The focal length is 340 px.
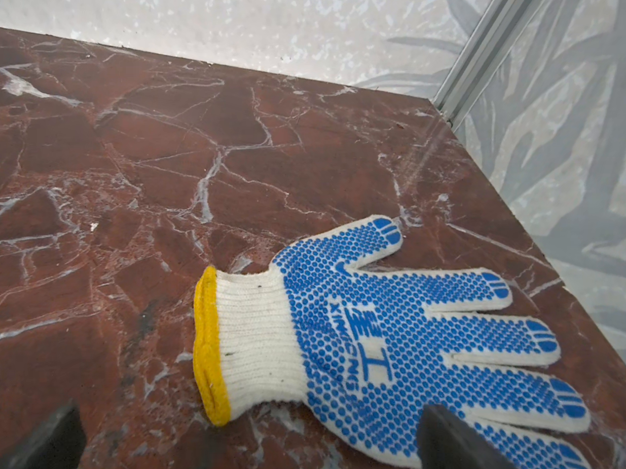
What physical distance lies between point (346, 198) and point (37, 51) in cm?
31.9

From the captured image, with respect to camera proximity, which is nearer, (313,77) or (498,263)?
(498,263)

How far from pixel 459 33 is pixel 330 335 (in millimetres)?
412

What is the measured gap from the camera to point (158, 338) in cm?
16.4

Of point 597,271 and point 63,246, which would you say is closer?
point 63,246

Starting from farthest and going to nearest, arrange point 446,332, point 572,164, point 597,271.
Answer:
1. point 572,164
2. point 597,271
3. point 446,332

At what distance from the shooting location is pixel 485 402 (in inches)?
7.93

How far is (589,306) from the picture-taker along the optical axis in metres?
0.352

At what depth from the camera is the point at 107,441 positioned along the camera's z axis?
0.433 feet

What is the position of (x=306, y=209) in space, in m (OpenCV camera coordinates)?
(-0.007, -0.018, 0.260)

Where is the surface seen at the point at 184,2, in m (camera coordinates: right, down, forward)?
(-0.141, -0.240, 0.349)

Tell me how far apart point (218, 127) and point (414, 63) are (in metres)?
0.293

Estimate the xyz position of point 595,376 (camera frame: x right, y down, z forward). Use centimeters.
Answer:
(16.7, 8.0, 24.9)

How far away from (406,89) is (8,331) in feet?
1.604

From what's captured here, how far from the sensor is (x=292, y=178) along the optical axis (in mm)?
279

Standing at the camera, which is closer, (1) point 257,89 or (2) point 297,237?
(2) point 297,237

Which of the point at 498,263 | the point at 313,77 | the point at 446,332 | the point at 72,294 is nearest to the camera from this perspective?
the point at 72,294

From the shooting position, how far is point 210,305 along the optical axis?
0.174 m

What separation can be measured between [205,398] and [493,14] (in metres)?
0.476

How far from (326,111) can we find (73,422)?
0.337m

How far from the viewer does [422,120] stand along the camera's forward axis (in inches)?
16.23

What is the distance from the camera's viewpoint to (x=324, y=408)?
0.161 meters

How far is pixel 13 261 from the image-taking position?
160 mm
